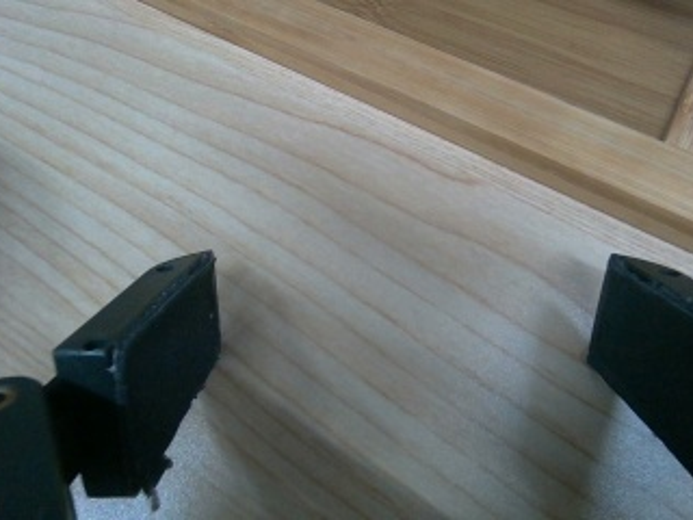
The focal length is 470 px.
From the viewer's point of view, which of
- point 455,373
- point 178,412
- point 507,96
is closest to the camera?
point 178,412

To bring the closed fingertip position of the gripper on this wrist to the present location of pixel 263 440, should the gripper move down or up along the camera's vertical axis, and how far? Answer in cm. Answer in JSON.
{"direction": "down", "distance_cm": 3.0}

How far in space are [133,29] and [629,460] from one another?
0.179 meters

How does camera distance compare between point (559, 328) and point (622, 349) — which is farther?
point (559, 328)

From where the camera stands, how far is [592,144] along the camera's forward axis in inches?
4.46

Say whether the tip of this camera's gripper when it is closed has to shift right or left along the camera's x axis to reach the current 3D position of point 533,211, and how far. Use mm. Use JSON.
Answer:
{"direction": "right", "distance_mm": 35}

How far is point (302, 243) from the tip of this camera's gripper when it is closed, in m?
0.025

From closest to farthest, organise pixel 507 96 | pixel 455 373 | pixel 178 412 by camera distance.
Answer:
pixel 178 412
pixel 455 373
pixel 507 96

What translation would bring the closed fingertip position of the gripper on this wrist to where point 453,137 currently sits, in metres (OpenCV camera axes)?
(0.017, -0.039, 0.013)

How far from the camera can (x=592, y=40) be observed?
138 millimetres

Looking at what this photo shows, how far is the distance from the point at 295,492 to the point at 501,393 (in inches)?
1.79

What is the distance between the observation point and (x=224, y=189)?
12.2cm

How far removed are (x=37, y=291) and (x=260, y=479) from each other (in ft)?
0.224

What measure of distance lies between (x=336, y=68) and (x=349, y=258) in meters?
0.056

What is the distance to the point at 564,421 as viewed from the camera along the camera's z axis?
0.094m

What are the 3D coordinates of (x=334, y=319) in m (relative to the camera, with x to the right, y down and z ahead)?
(-0.003, 0.013, 0.105)

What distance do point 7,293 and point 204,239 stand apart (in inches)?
1.81

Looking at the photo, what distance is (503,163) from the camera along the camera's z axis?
0.122 meters

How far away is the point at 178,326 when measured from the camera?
7.6 cm

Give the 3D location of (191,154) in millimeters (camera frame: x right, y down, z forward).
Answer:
(-42, -28, 128)

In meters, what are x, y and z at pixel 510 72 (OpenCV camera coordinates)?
(0.047, -0.053, 0.132)

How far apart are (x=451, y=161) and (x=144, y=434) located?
95 millimetres

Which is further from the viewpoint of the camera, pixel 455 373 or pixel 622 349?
pixel 455 373

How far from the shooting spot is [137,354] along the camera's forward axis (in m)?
0.064

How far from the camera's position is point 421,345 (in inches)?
4.01

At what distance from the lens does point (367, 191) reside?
0.121 metres

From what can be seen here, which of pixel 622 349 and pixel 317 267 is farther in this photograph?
pixel 317 267
